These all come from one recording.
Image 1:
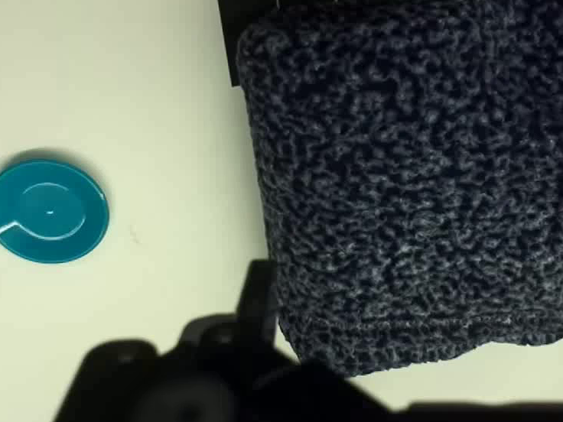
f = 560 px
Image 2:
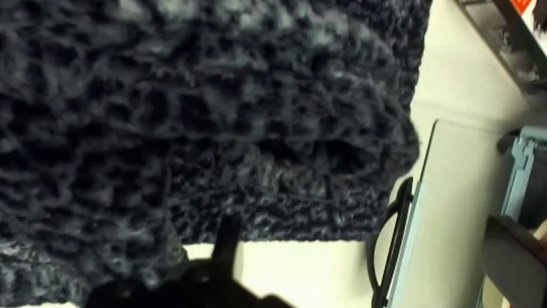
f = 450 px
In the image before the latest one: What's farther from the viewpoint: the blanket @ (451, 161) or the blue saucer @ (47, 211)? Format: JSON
{"value": "blue saucer"}
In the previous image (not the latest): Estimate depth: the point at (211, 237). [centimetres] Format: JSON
{"value_cm": 54.6}
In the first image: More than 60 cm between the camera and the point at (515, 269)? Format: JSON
{"value": false}
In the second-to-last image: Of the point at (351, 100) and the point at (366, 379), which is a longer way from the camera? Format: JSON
{"value": "point at (366, 379)"}
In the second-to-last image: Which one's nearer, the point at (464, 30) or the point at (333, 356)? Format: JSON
{"value": "point at (464, 30)"}
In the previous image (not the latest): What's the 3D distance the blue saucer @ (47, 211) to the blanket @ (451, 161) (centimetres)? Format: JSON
{"value_cm": 34.5}
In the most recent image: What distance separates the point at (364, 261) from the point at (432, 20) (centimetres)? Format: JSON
{"value_cm": 23.2}
